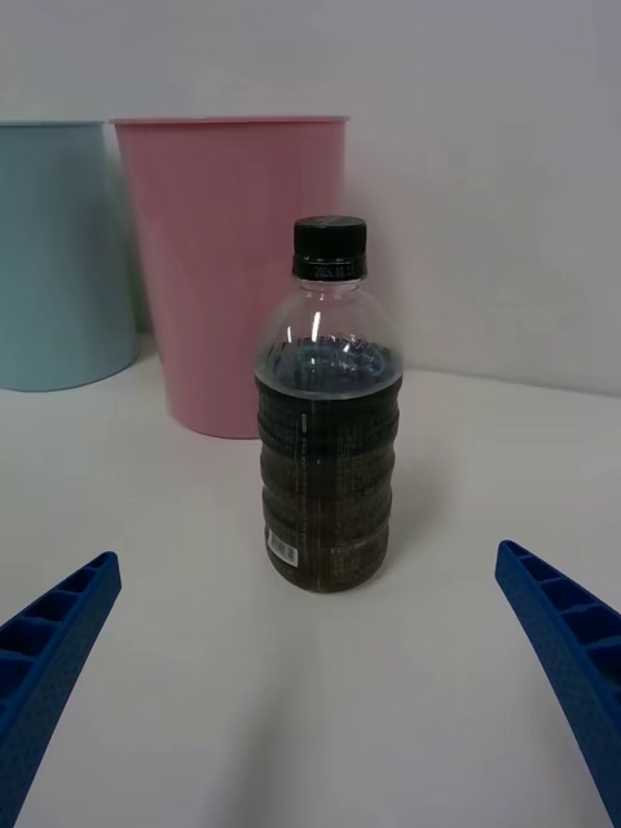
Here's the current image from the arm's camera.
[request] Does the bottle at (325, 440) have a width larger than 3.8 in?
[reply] nope
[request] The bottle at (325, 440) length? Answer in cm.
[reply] 18.5 cm
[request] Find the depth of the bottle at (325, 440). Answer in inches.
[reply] 8.6 in
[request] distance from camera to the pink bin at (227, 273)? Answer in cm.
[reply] 34.0 cm
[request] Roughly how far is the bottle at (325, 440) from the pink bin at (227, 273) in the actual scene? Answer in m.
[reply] 0.172 m
